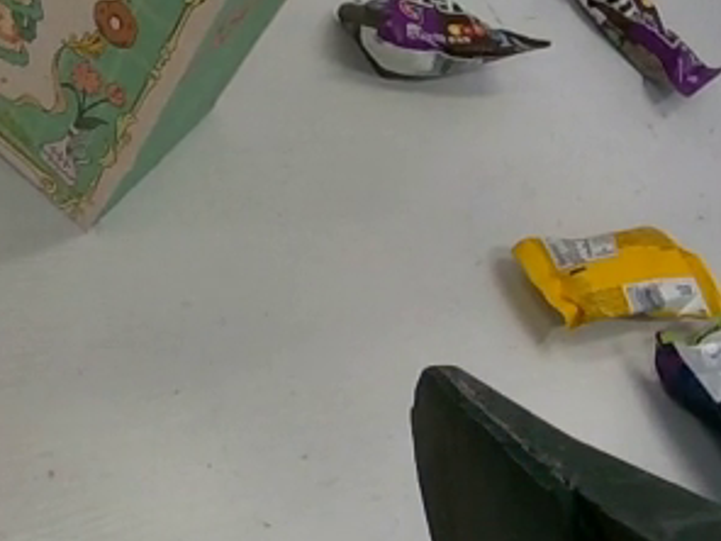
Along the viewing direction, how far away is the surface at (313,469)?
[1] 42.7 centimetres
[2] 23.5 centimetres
1
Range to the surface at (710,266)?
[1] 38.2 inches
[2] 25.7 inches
2
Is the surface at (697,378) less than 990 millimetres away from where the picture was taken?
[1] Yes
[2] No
1
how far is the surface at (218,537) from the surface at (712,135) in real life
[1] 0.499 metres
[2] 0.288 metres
1
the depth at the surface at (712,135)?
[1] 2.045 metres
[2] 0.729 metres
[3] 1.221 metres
2
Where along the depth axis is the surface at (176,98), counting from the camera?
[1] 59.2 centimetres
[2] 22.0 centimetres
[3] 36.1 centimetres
3
